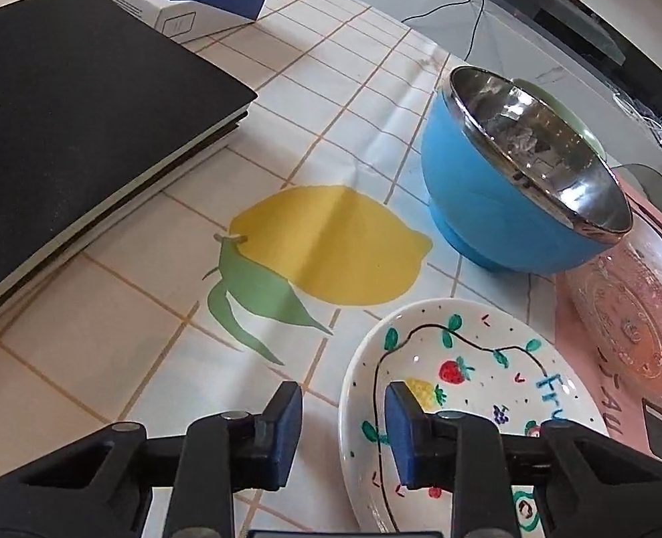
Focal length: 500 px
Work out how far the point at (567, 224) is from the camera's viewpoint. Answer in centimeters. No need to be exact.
20 cm

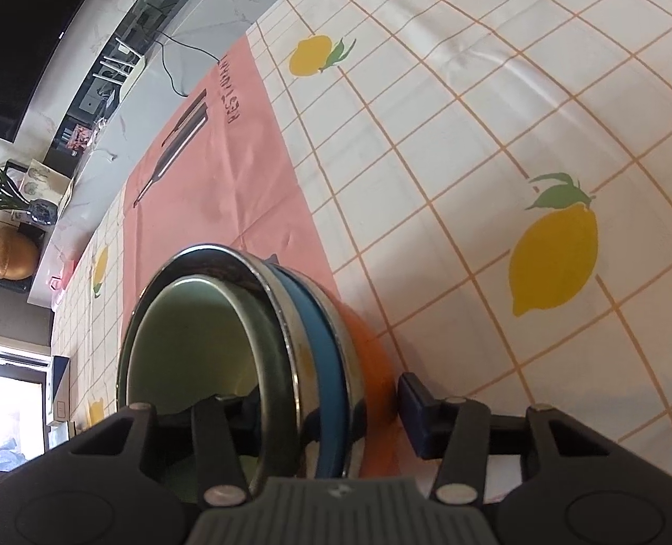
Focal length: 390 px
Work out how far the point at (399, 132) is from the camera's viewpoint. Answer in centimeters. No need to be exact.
22 cm

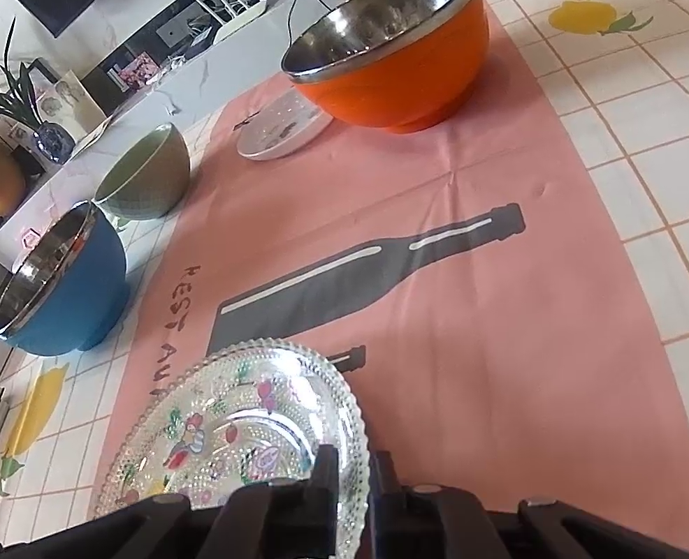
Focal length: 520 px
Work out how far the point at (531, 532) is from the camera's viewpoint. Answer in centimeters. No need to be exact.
7 cm

